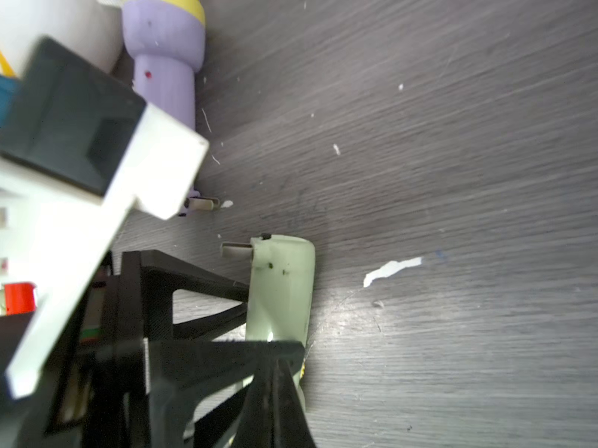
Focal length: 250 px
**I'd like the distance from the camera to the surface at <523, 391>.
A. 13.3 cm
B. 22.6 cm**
A

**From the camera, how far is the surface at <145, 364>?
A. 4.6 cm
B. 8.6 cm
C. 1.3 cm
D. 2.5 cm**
B

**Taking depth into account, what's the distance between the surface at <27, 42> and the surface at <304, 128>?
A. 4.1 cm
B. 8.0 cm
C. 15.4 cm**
C

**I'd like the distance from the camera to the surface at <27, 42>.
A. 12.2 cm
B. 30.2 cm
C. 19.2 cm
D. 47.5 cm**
A

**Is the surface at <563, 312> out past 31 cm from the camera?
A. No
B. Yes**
A

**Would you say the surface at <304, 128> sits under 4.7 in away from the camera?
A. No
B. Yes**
A

